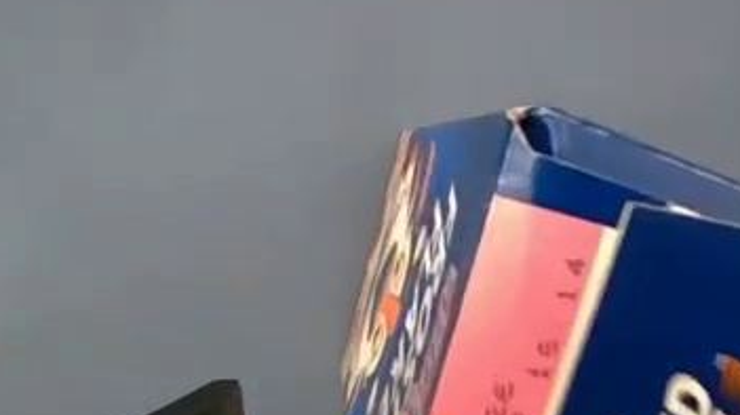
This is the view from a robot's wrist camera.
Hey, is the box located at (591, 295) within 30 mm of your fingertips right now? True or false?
False.

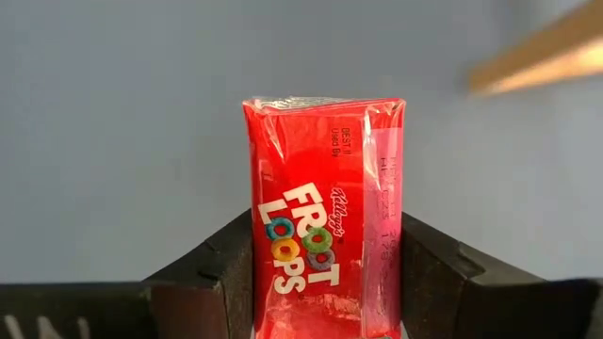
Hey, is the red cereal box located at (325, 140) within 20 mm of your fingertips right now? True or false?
False.

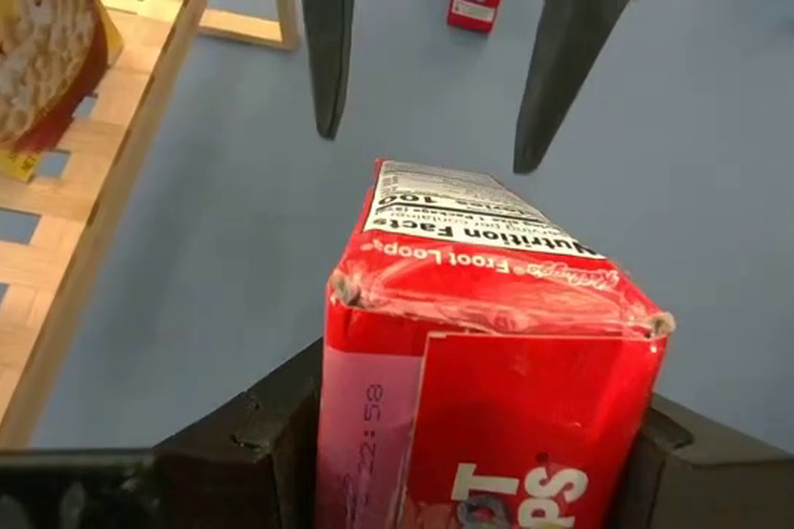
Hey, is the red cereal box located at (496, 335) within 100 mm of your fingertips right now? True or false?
True.

